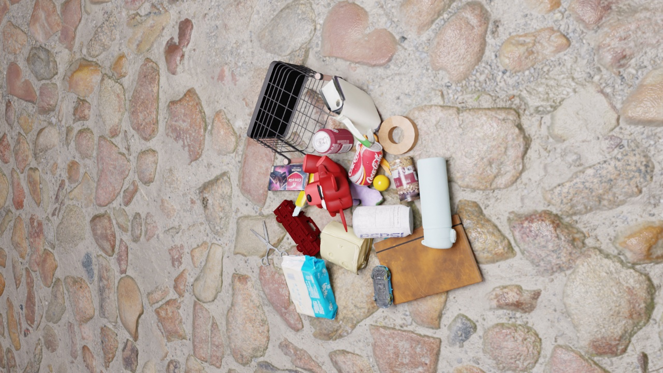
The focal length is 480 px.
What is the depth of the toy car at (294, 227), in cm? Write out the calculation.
Edge pixels: (282, 201), (318, 252)
True span parallel to the image plane ≈ 17.2 cm
Span in pixels = √((318 − 282)² + (252 − 201)²) = 62 px
Distance from the camera = focal length × true span / span in pixels = 480 × 17.2 / 62 = 133.2 cm
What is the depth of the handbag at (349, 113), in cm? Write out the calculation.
Edge pixels: (320, 89), (373, 140)
True span parallel to the image plane ≈ 17.3 cm
Span in pixels = √((373 − 320)² + (140 − 89)²) = 74 px
Distance from the camera = focal length × true span / span in pixels = 480 × 17.3 / 74 = 112.2 cm
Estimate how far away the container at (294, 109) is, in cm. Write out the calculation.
Edge pixels: (314, 70), (284, 157)
True span parallel to the image plane ≈ 23.5 cm
Span in pixels = √((314 − 284)² + (157 − 70)²) = 92 px
Distance from the camera = focal length × true span / span in pixels = 480 × 23.5 / 92 = 122.6 cm
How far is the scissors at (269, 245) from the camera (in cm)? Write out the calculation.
Edge pixels: (262, 220), (286, 255)
True span parallel to the image plane ≈ 12.4 cm
Span in pixels = √((286 − 262)² + (255 − 220)²) = 42 px
Distance from the camera = focal length × true span / span in pixels = 480 × 12.4 / 42 = 141.7 cm
